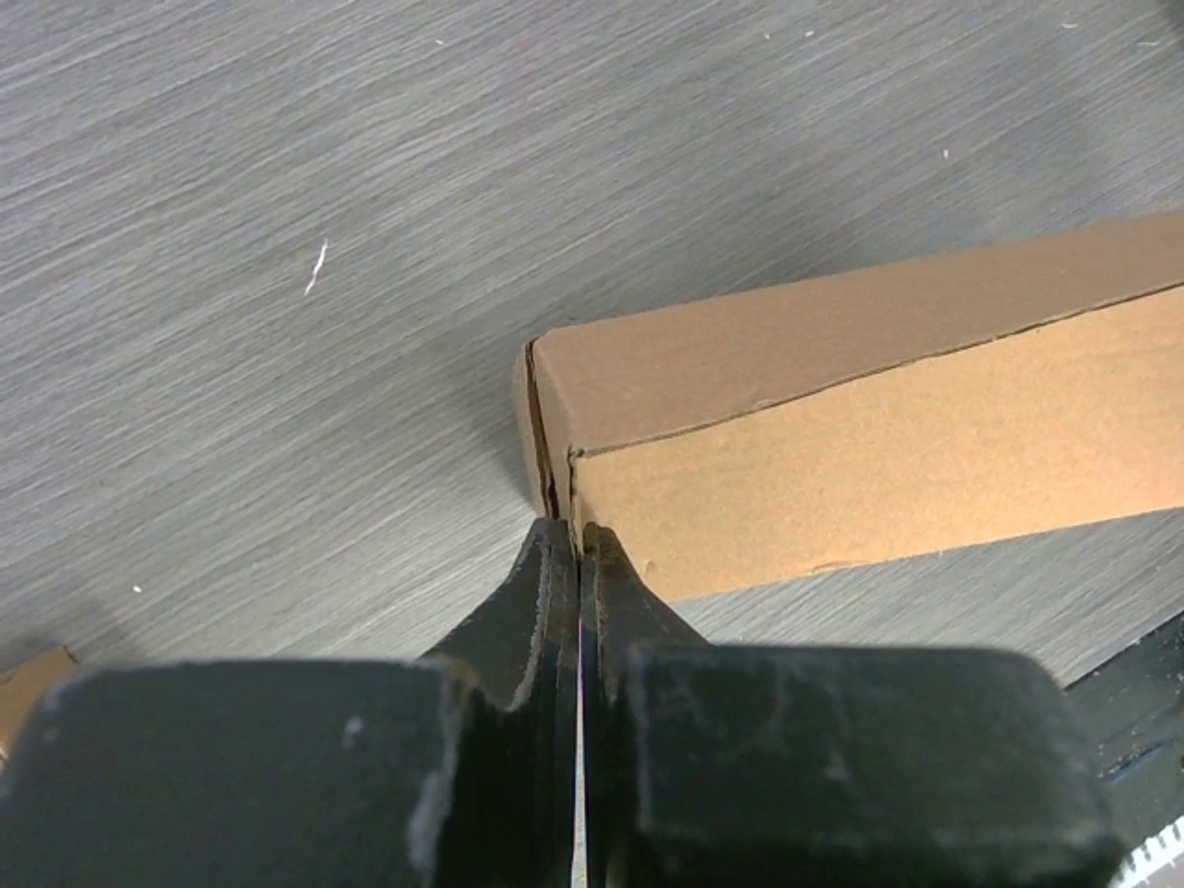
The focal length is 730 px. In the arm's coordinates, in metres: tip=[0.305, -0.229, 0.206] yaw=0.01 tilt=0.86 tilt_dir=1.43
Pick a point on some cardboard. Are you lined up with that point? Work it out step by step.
Cardboard: at (975, 396)
Going straight down, the gripper lands at: (511, 473)
Offset right in the image ≈ 0.091 m
Offset up in the image ≈ 0.029 m
Image right, in the arm's axes = (cos(yaw), sin(yaw)) = (cos(0.01), sin(0.01)) = (1.000, 0.010)
Image up, in the arm's axes = (-sin(yaw), cos(yaw)) = (-0.010, 1.000)
Move = offset right × image right + offset up × image up = 0.091 × (1.000, 0.010) + 0.029 × (-0.010, 1.000) = (0.091, 0.030) m
New position = tip + move = (0.305, -0.229) + (0.091, 0.030) = (0.396, -0.199) m
Length of the move = √(0.091² + 0.030²) = 0.096 m
Lined up (within 0.02 m)? 0.096 ≥ 0.02, so no
